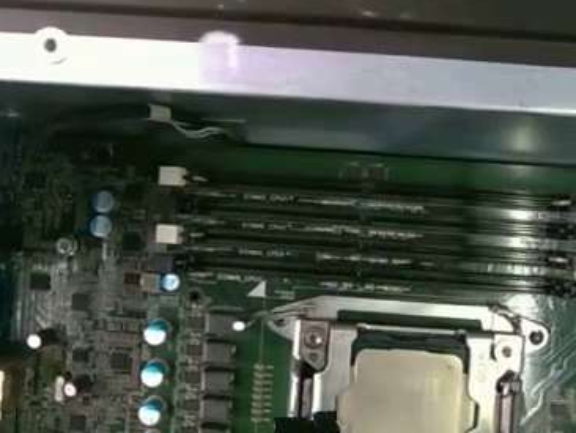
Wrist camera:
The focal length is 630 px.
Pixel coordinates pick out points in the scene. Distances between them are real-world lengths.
point-to-point distance pixel 158,265–pixel 181,155 - 43 millimetres
depth at pixel 181,155 - 231 millimetres
camera-to-pixel 158,265 distance - 215 millimetres
pixel 568,381 z distance from camera - 233 millimetres
lens-to-pixel 537,430 distance - 233 millimetres
pixel 529,18 depth value - 82 millimetres
farther object (pixel 317,159 | pixel 477,41) - pixel 317,159
distance pixel 317,159 to pixel 529,18 - 151 millimetres
